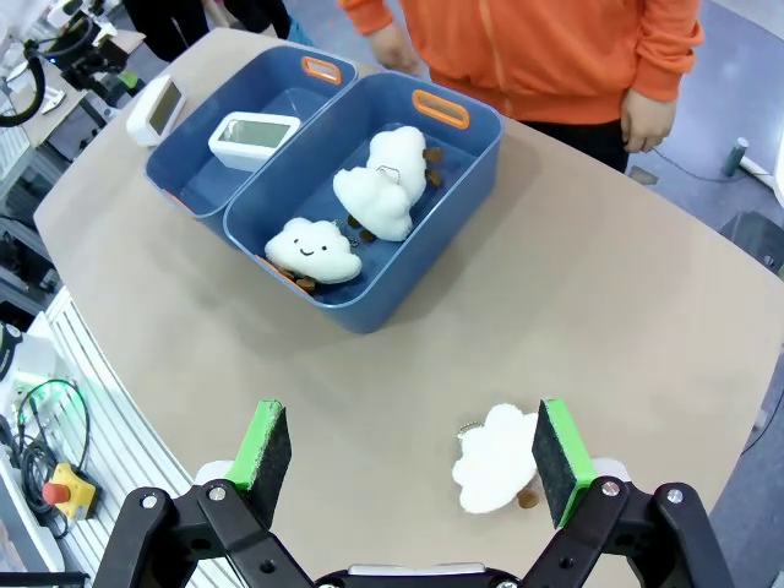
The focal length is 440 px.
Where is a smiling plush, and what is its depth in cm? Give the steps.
Pixel: (314, 251)
Edges: (277, 234), (362, 267)
Apparent size = sqrt((362 - 277)**2 + (267 - 234)**2) = 91 px
Real size ~ 10.0 cm
Depth = focal length * real size / apparent size = 440 * 10.0 / 91 = 48.4 cm
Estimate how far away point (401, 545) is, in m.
0.378
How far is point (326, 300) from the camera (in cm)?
48.7
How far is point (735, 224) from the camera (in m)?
0.890
